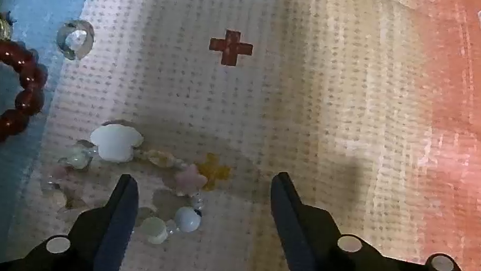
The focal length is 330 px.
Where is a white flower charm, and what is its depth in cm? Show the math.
Position in the image: (116, 143)
Opposite edges: (111, 162), (119, 123)
Apparent size = sqrt((119 - 111)^2 + (162 - 123)^2) = 40 px
Physical size ≈ 1.7 cm
Depth = focal length * physical size / apparent size = 330 * 1.7 / 40 = 14.0 cm
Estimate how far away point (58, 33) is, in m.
0.161
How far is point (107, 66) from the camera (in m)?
0.153
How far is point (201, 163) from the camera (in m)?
0.137
